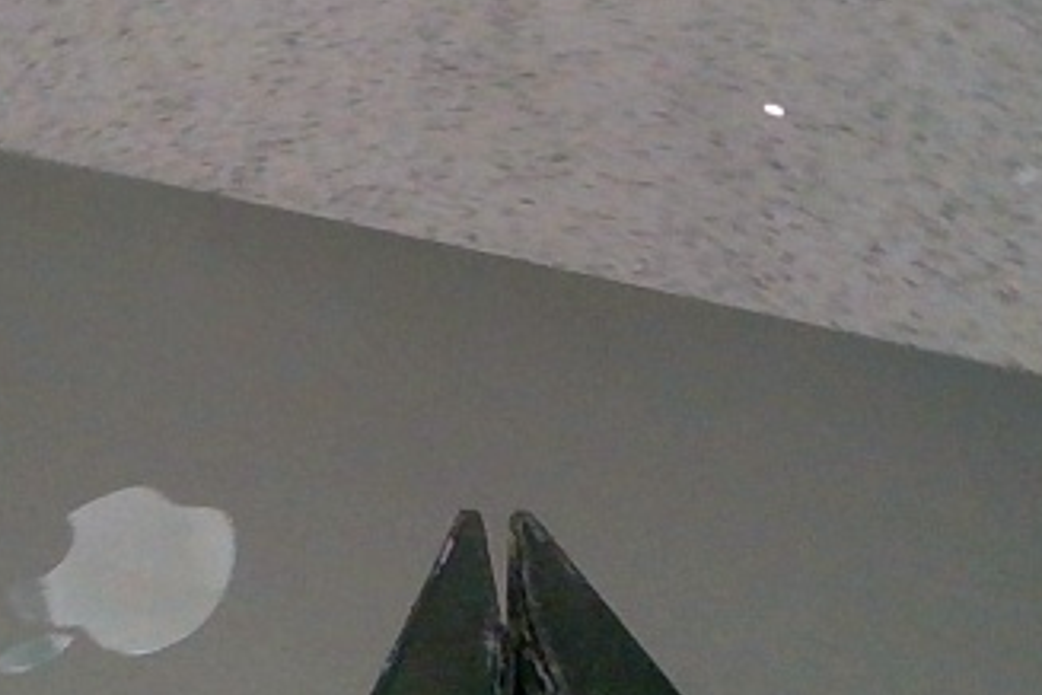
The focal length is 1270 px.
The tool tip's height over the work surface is 118 mm.
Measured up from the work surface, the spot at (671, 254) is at 0 mm.
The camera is 207 mm above the work surface.
